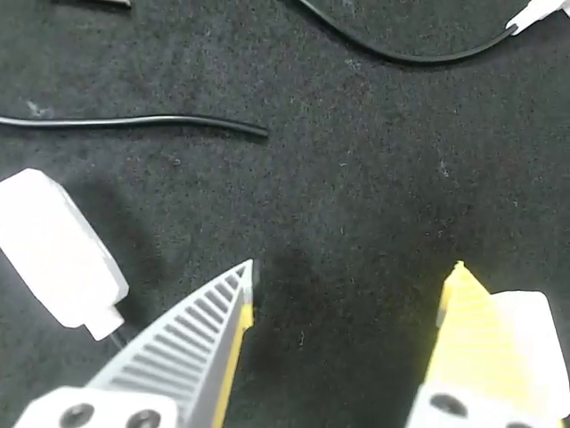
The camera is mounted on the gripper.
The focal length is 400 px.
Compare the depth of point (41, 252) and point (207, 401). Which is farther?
Point (41, 252).

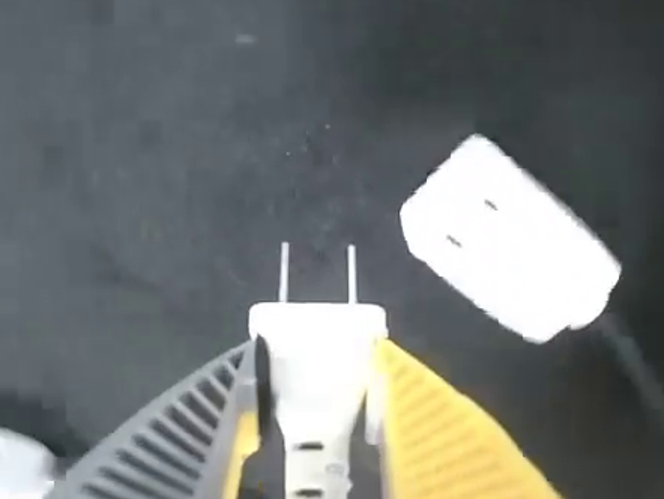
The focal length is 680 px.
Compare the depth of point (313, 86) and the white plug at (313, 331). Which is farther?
Point (313, 86).

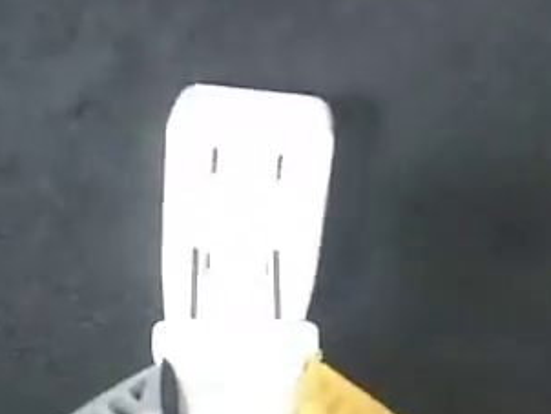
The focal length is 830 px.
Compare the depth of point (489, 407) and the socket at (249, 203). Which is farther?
Point (489, 407).

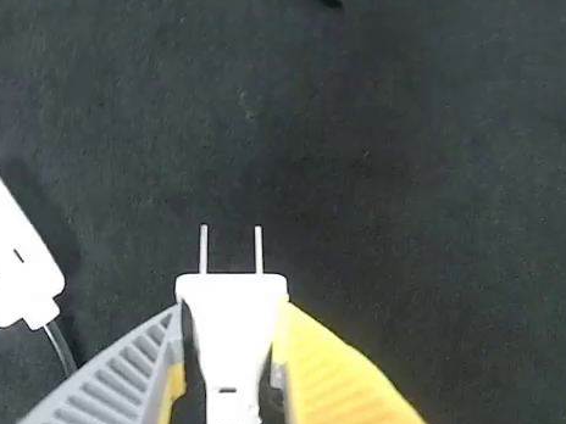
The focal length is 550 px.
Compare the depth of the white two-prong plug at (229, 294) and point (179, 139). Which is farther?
Point (179, 139).

